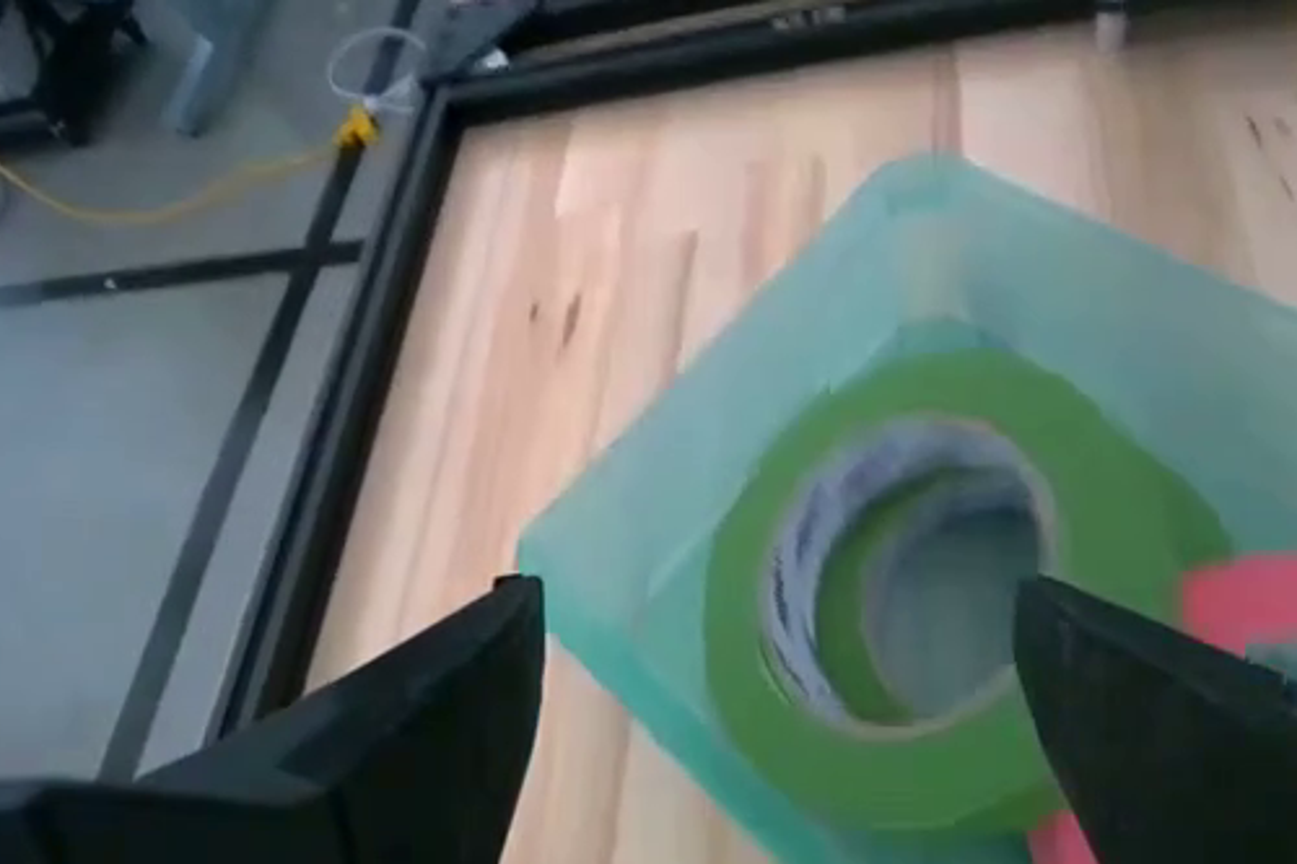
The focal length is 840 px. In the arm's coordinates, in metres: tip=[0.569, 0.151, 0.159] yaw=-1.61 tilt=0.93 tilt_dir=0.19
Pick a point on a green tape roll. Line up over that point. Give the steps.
Green tape roll: pixel (950, 774)
Going straight down, the gripper lands at: (876, 766)
Error right in the image: about 0.015 m
Error up in the image: about -0.003 m
Image right, in the arm's axes = (cos(yaw), sin(yaw)) = (cos(-1.61), sin(-1.61)) = (-0.039, -0.999)
Image up, in the arm's axes = (-sin(yaw), cos(yaw)) = (0.999, -0.039)
Move = error right * image right + error up * image up = 0.015 * (-0.039, -0.999) + (-0.003) * (0.999, -0.039) = (-0.004, -0.015) m
New position = tip + move = (0.569, 0.151) + (-0.004, -0.015) = (0.565, 0.136) m
Length of the move = sqrt((-0.004)^2 + (-0.015)^2) = 0.016 m
Lined up before the move (within 0.02 m)? 0.016 < 0.02, so yes
